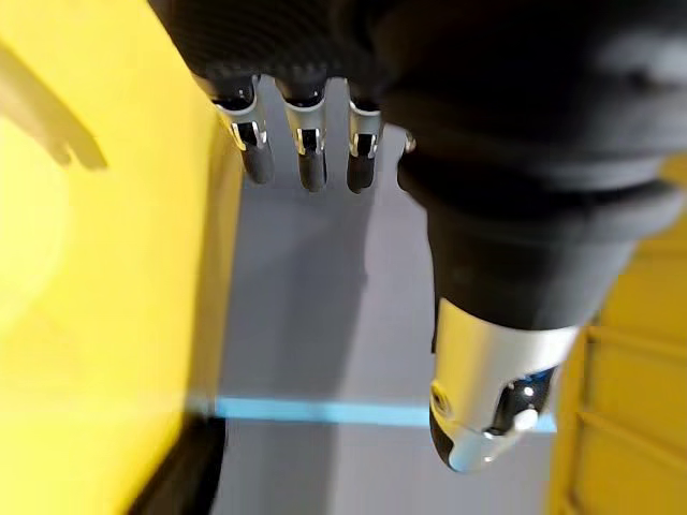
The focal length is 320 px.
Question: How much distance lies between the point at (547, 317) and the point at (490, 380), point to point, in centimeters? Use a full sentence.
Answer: The distance of the point at (547, 317) from the point at (490, 380) is about 2.1 cm.

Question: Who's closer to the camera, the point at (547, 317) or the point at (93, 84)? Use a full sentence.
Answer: Of the point at (547, 317) and the point at (93, 84), nearest the camera position is the point at (547, 317).

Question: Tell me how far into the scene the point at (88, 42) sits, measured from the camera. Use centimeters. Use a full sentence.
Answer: As far as I can tell, the point at (88, 42) is 17.9 cm from the camera.

